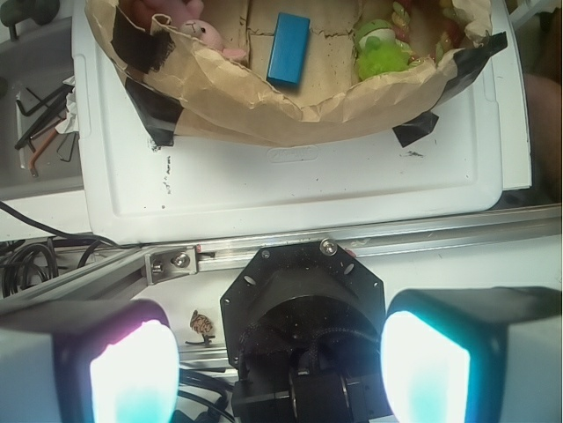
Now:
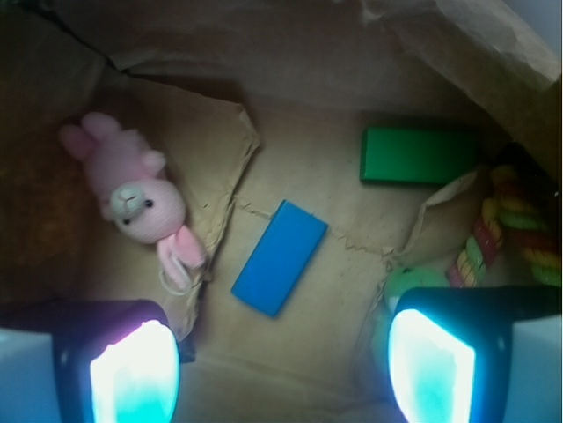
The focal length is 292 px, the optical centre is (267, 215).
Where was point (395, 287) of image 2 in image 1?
[361, 33]
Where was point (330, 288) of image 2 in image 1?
[323, 65]
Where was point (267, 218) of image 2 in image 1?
[272, 34]
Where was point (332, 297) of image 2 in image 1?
[327, 70]
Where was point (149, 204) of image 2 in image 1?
[203, 30]
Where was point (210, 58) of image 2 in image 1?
out of view
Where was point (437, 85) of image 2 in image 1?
out of view
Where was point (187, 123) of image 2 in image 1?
out of view
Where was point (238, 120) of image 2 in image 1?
out of view
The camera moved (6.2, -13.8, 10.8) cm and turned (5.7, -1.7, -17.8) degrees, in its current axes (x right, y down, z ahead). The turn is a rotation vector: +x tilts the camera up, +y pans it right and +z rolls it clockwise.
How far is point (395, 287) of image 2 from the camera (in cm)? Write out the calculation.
Match in image 1: (361, 33)
Lens distortion: too large to triangulate
Depth ≈ 15.0 cm
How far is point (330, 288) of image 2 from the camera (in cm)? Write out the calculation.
Match in image 1: (323, 65)
Lens distortion: small
With the camera's turn undone = (323, 65) rotated by (-5.7, 1.7, 17.8) degrees = (367, 123)
Disparity in y = 123 - 288 = -165 px
Pixels from centre = 123 - 215 = -92 px
Depth = (focal length × move down - pixels from centre × move ahead) / disparity = (292 × (-13.8) - (-92) × 10.8) / (-165) = (-4029.6 - (-993.6)) / (-165) = -3036 / (-165) = 18.4 cm
